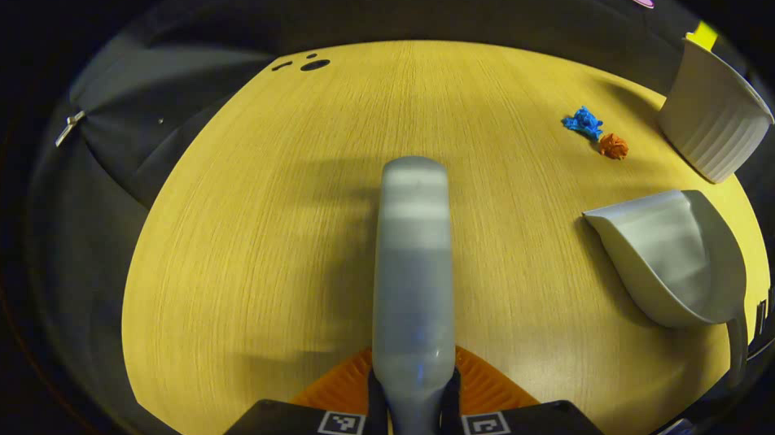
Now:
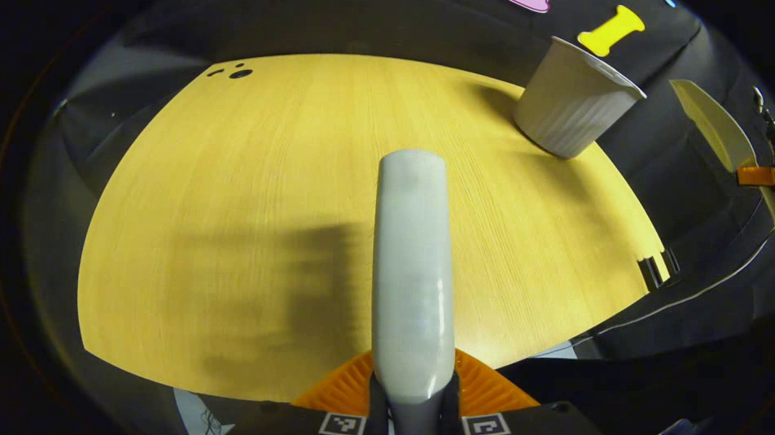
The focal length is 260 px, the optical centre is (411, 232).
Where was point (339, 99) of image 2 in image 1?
[459, 94]
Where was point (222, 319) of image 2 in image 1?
hidden
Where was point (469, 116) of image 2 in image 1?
[607, 122]
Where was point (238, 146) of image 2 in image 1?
[324, 159]
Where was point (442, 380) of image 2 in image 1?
on the gripper
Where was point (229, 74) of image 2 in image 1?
[299, 66]
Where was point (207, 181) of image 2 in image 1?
[280, 212]
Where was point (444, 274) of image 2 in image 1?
moved
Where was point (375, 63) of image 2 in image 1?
[486, 52]
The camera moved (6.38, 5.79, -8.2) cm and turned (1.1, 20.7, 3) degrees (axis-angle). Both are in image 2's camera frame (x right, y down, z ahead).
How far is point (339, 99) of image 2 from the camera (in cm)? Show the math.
Match in image 1: (459, 94)
Lens distortion: too large to triangulate
Estimated depth ~ 35.8 cm
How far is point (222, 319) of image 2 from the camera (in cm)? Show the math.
Match in image 1: hidden, so can't triangulate
Estimated depth ~ 16.7 cm
